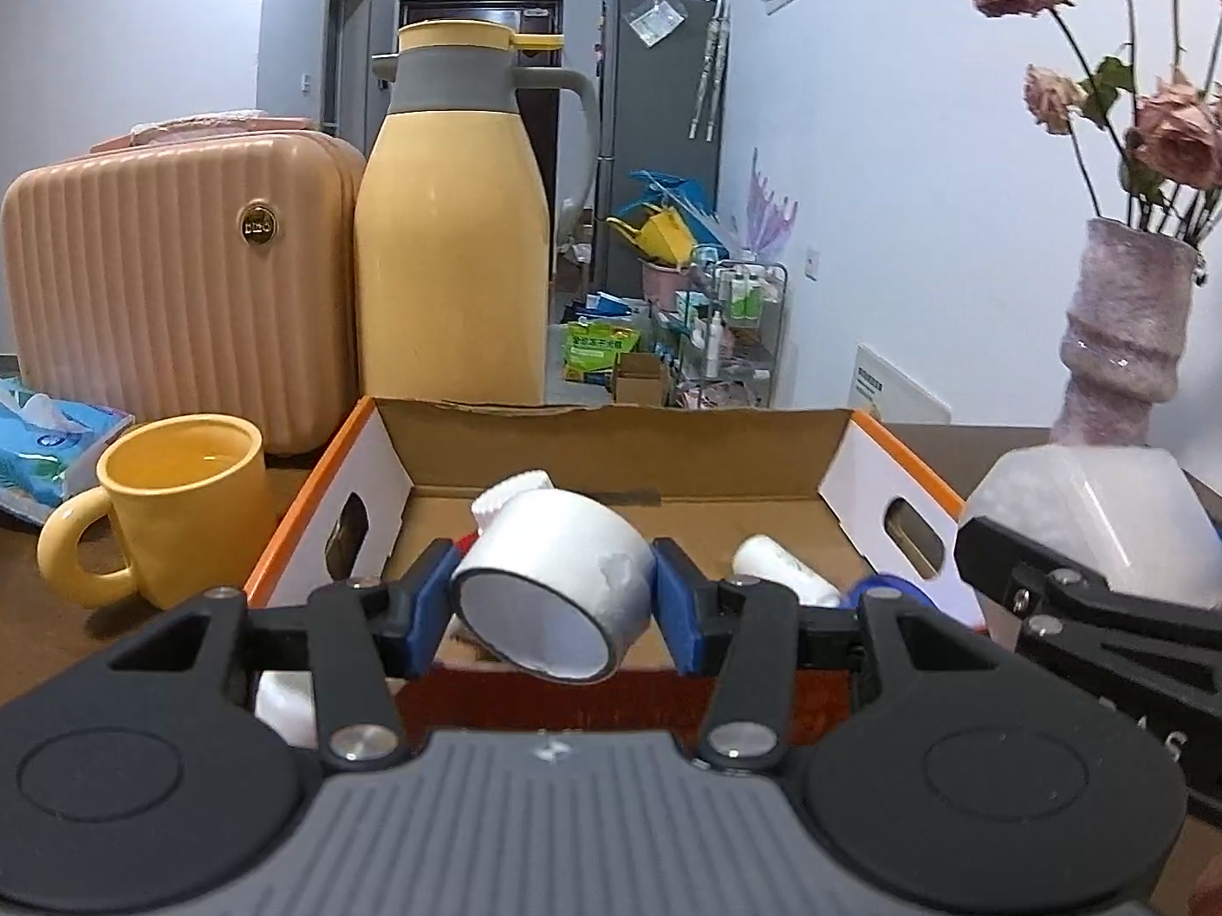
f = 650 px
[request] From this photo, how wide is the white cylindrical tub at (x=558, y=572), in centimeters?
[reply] roughly 4.0cm
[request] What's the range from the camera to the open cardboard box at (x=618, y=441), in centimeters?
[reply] roughly 41.3cm
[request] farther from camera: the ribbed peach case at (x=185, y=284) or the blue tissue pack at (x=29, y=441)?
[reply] the ribbed peach case
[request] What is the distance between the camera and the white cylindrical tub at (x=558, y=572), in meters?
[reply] roughly 0.124m
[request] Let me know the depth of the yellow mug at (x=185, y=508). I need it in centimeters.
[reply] roughly 26.8cm
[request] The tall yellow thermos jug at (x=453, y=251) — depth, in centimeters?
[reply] roughly 40.1cm
